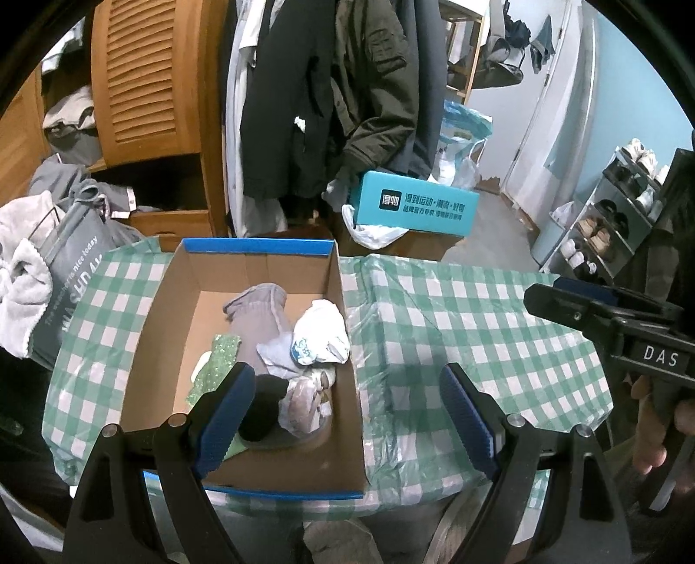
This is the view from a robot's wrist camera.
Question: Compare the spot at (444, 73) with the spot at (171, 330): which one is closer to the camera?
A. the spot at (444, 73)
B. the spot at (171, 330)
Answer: B.

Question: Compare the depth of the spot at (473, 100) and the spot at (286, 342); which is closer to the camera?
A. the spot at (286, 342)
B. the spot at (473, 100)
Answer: A.

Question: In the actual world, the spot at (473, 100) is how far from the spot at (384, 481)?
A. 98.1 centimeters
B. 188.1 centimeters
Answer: B.

